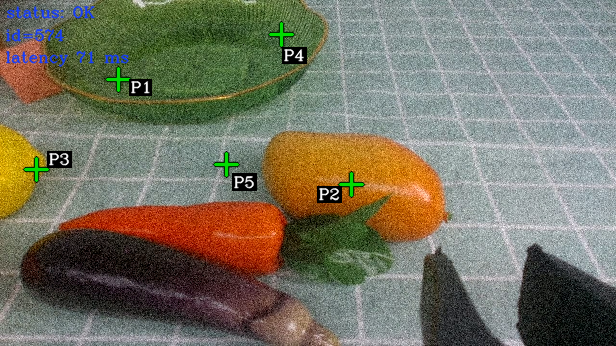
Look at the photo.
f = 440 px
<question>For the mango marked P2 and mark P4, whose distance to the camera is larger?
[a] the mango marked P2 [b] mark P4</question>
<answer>[b]</answer>
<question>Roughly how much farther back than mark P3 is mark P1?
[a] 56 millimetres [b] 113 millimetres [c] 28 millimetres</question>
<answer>[b]</answer>
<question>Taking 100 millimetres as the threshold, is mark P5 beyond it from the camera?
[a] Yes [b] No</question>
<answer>[a]</answer>
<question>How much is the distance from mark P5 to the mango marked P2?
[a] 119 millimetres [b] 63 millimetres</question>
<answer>[a]</answer>
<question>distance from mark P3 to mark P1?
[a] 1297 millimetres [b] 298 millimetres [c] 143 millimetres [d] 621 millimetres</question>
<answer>[c]</answer>
